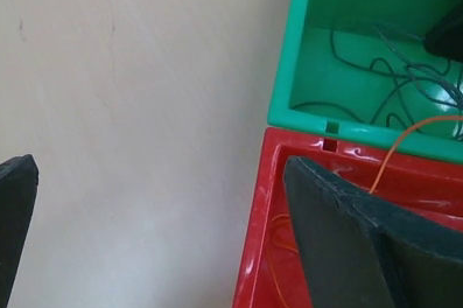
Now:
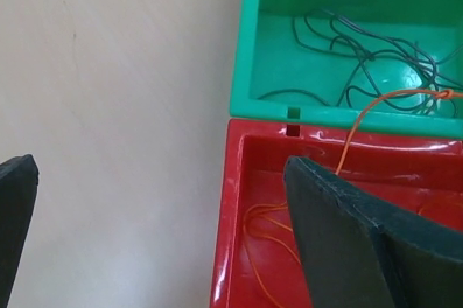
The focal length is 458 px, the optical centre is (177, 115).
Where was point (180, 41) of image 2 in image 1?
[218, 44]
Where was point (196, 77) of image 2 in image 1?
[231, 81]
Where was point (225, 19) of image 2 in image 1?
[265, 26]
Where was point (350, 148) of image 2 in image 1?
[386, 169]
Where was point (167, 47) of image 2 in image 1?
[205, 48]
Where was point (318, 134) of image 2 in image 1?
[355, 151]
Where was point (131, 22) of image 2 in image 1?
[171, 20]
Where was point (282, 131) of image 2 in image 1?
[319, 144]
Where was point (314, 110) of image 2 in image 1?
[352, 126]
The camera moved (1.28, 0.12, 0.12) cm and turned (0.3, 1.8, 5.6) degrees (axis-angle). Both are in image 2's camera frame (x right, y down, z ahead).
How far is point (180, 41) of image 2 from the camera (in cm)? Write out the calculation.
In image 1: (218, 44)
Lens distortion: small
Corrected for the turn = (218, 44) rotated by (-0.3, -1.8, -5.6) degrees = (197, 44)
Shift in x = 197 − 180 = 17 px
Pixels from centre = 197 − 177 = 20 px
Depth = (focal length × move right − pixels from centre × move ahead) ÷ shift = (458 × 1.28 − 20 × 0.12) ÷ 17 = (586.24 − 2.4) ÷ 17 = 583.84 ÷ 17 = 34.3 cm
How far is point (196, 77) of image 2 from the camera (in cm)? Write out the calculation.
In image 1: (231, 81)
Lens distortion: small
Corrected for the turn = (231, 81) rotated by (-0.3, -1.8, -5.6) degrees = (213, 79)
Shift in x = 213 − 196 = 17 px
Pixels from centre = 213 − 177 = 36 px
Depth = (focal length × move right − pixels from centre × move ahead) ÷ shift = (458 × 1.28 − 36 × 0.12) ÷ 17 = (586.24 − 4.32) ÷ 17 = 581.92 ÷ 17 = 34.2 cm
